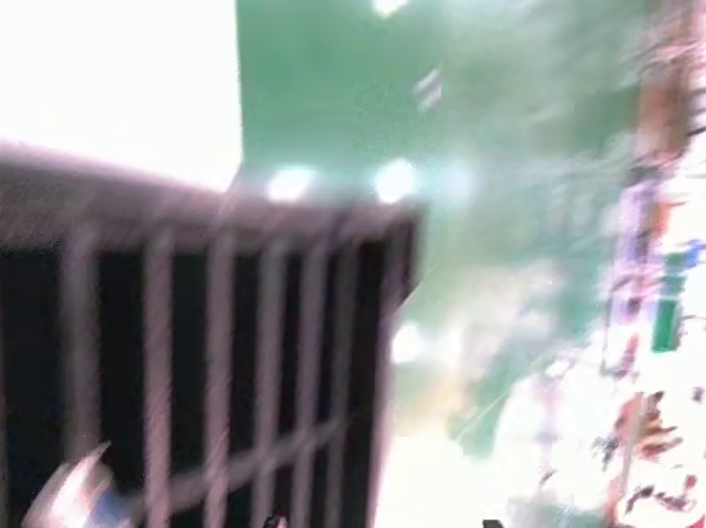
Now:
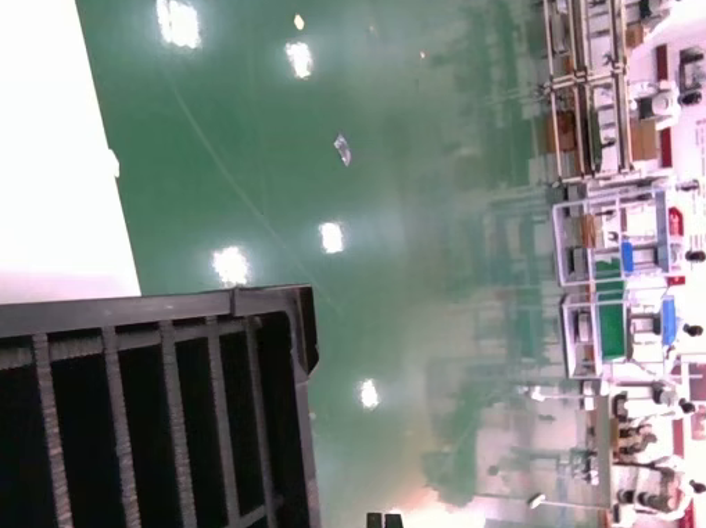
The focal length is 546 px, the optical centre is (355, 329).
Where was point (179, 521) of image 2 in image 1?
[259, 424]
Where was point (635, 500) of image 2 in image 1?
[652, 497]
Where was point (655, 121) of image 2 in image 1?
out of view
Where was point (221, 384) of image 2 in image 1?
[315, 300]
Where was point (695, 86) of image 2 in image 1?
out of view
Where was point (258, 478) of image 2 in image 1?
[331, 399]
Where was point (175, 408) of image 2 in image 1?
[273, 314]
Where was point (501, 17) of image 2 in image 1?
out of view
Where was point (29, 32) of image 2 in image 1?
out of view
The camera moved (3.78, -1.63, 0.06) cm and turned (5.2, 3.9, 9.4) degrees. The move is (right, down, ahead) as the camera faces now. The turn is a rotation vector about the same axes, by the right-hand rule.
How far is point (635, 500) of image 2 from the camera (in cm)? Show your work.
Same point in image 1: (652, 497)
Lens distortion: small
With the camera's turn undone = (652, 497) rotated by (-5.2, -3.9, -9.4) degrees = (640, 497)
Disparity in x = 640 - 635 = 5 px, too small to triangulate
Estimated depth ≈ 427.1 cm
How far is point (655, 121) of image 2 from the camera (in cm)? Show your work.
Same point in image 1: out of view, so can't triangulate
Estimated depth ≈ 574.2 cm
